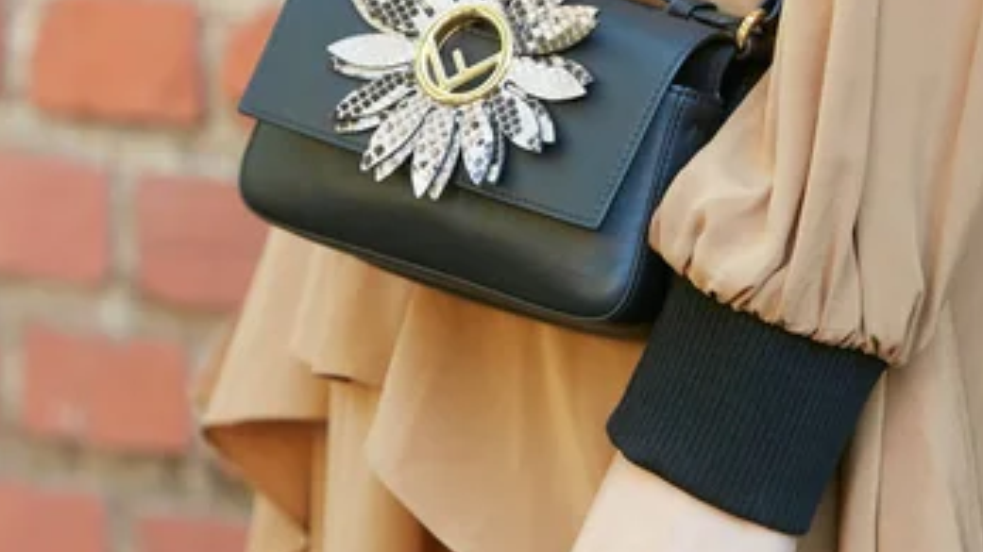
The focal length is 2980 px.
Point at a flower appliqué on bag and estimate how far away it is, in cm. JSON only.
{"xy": [463, 58], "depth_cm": 126.6}
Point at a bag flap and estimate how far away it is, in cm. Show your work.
Location: (579, 123)
Opposite edges: (273, 38), (652, 117)
Size in pixels = √((652 - 273)² + (117 - 38)²) = 387 px
Physical size ≈ 16.2 cm
Depth = focal length × physical size / size in pixels = 2980 × 16.2 / 387 = 124.7 cm
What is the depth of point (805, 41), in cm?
121.3
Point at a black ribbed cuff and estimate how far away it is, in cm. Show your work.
Location: (740, 409)
Opposite edges: (638, 366), (842, 451)
Size in pixels = √((842 - 638)² + (451 - 366)²) = 221 px
Physical size ≈ 9.1 cm
Depth = focal length × physical size / size in pixels = 2980 × 9.1 / 221 = 122.7 cm
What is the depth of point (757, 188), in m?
1.210
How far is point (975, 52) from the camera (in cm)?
121.8
